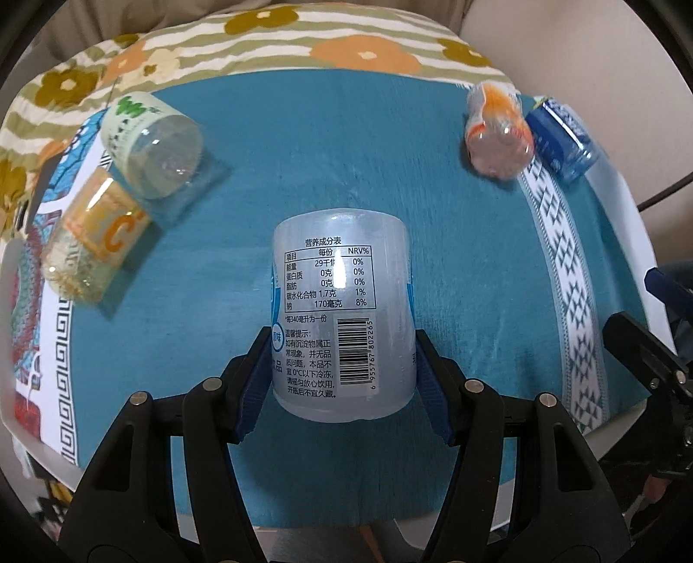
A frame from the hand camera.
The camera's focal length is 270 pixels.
### Depth to the spot at (489, 127), please.
roughly 15.9 cm

### Identify the one closer to the camera: the spot at (534, 189) or the spot at (171, 176).
the spot at (171, 176)

### Which is farther from the spot the photo was taken from, the spot at (164, 239) or the spot at (411, 351)?
the spot at (164, 239)

### What's the spatial distance between the spot at (205, 267) and the spot at (451, 113)?
roughly 26.1 cm

### Please report the distance between the lens and the spot at (451, 113).
roughly 22.5 cm

### Is the spot at (205, 267) less than 26 cm out from the lens?
yes

